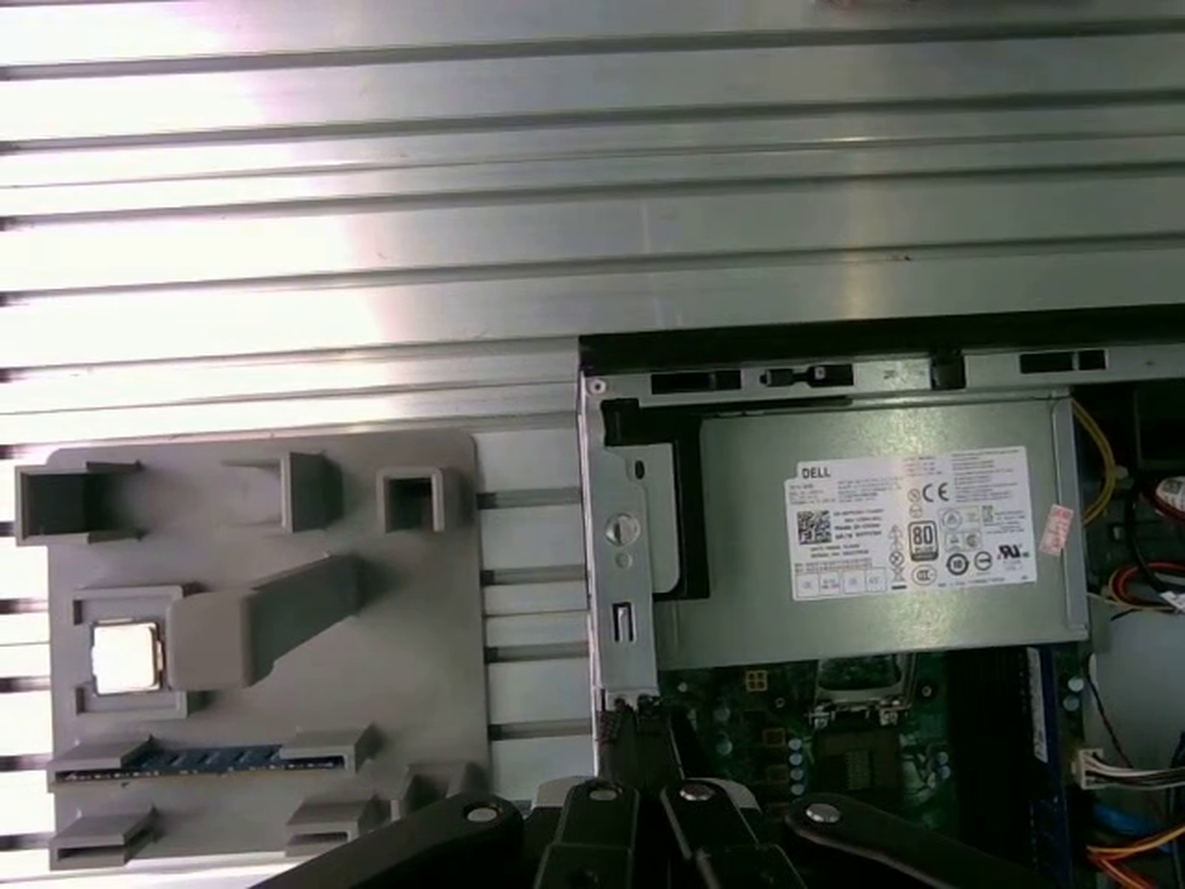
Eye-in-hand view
The estimated width of the grey parts tray seen at (269,601) is 21.8 centimeters.
